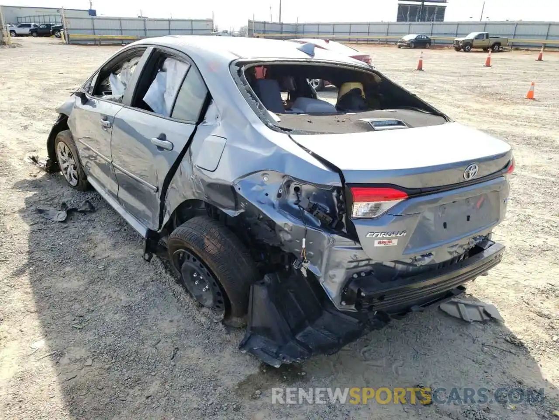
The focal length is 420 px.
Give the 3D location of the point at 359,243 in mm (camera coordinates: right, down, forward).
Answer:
(405, 169, 2102)

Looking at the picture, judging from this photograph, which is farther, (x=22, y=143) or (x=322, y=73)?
(x=22, y=143)

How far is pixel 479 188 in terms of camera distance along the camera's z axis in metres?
2.39

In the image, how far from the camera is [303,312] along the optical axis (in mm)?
2436

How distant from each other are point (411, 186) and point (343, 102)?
5.62ft

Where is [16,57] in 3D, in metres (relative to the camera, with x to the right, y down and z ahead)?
(-13.12, -7.58, 20.80)

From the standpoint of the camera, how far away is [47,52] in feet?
80.4

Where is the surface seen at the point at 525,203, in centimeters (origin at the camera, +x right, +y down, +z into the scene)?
(300, -8, 509)

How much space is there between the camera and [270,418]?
2246mm

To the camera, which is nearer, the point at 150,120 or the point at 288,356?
the point at 288,356

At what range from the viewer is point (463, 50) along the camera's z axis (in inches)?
1246

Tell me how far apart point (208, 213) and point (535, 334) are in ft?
8.04

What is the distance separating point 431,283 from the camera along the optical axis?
7.54 feet

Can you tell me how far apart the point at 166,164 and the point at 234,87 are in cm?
73

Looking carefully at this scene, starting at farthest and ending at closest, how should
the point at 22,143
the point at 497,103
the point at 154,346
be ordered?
the point at 497,103, the point at 22,143, the point at 154,346

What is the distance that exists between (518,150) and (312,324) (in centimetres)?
655

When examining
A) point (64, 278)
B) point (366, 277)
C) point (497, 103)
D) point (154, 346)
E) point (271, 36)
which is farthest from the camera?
point (271, 36)

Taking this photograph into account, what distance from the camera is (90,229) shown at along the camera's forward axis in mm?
4191

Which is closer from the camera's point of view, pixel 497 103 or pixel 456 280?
pixel 456 280

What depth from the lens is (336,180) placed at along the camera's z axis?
2.04 metres

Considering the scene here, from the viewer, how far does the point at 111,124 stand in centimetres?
358

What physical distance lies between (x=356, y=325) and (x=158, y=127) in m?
1.92

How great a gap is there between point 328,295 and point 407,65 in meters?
21.9
